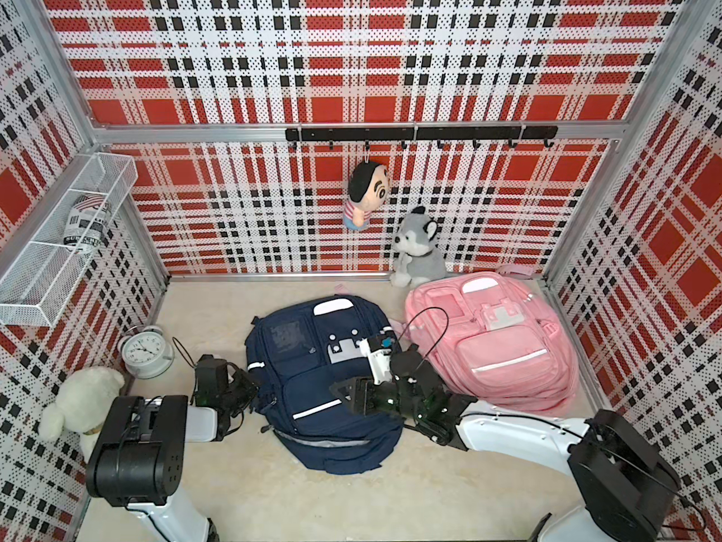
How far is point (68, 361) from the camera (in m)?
0.854
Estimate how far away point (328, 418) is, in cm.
91.0
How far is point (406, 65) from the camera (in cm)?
82.7
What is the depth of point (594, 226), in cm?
108.1
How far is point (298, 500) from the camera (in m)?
0.831
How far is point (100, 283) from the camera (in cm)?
97.3
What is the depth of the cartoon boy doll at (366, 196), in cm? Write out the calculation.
Endpoints: (362, 229), (371, 162)
Actual size ≈ 15.4 cm
Apparent size = √((371 − 362)² + (229 − 162)²) = 68 px
Focal length ≈ 410 px
Distance from the camera = focal length × actual size / apparent size = 410 × 15.4 / 68 = 92.9 cm
